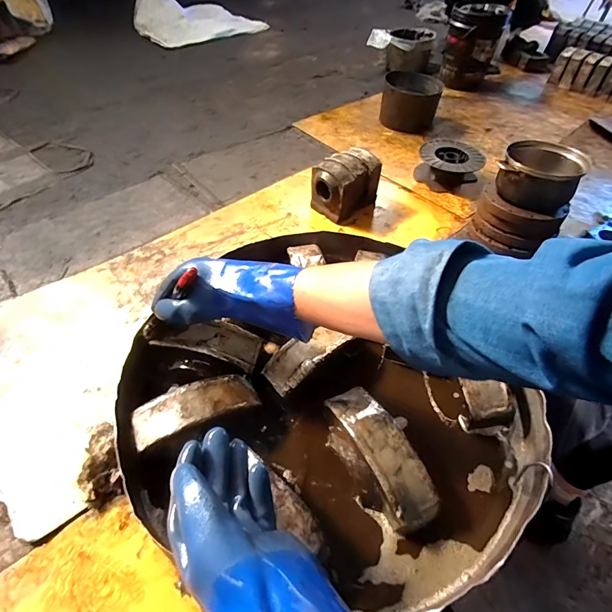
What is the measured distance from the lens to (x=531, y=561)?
28.73 inches

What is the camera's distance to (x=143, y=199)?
145.6 cm

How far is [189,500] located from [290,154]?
157.9cm

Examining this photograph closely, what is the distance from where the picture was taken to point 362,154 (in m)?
1.322

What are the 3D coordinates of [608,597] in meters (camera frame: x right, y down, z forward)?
(0.561, 0.541, 0.704)

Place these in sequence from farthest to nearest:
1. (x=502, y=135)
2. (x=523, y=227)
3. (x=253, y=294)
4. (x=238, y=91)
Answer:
1. (x=238, y=91)
2. (x=502, y=135)
3. (x=523, y=227)
4. (x=253, y=294)

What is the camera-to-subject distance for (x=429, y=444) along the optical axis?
1.771ft

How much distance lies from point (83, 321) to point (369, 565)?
0.997m

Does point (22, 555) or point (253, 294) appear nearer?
point (253, 294)

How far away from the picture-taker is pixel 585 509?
791mm

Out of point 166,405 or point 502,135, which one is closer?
point 166,405

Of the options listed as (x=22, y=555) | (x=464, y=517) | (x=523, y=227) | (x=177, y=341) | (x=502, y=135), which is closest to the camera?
(x=464, y=517)

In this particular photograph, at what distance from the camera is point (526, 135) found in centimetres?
180.3

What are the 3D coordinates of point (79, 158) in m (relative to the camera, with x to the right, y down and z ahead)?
(-0.979, -0.638, 1.636)

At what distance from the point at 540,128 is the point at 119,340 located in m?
2.063

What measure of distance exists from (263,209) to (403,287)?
117.8cm

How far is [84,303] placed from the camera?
44.45 inches

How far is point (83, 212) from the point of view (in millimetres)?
1416

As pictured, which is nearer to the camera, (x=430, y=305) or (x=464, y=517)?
(x=430, y=305)

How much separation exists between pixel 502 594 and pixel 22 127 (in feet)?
8.234

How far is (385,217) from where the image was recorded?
138.4cm

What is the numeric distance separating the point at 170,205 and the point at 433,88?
1273 mm

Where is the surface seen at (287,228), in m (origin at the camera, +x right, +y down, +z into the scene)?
(-0.066, -0.271, 1.329)
